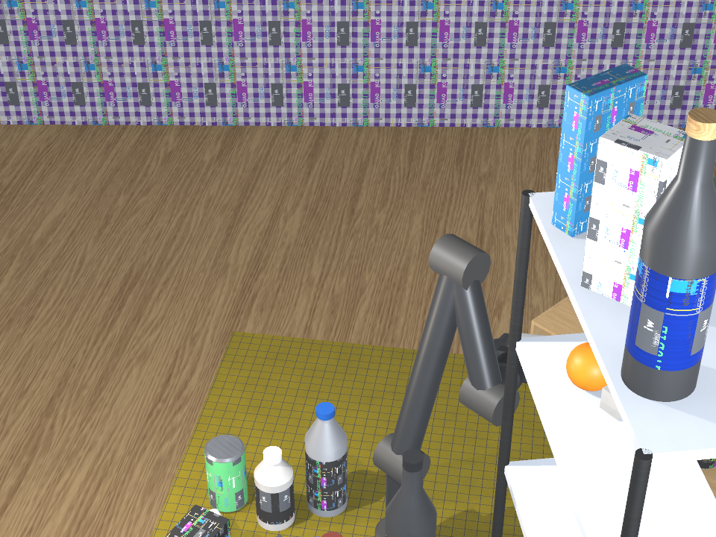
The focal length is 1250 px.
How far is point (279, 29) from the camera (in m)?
4.733
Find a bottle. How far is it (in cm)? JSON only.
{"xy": [676, 274], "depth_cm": 115.3}
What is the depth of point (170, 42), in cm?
477.0
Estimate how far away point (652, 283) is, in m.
1.173
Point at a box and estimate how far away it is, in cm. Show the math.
Location: (582, 134)
Edges: (584, 231), (608, 69)
Size in pixels = √((608 - 584)² + (231 - 69)²) = 164 px
Real size ≈ 19.5 cm
Depth = focal length · real size / size in pixels = 1250 · 19.5 / 164 = 148.6 cm
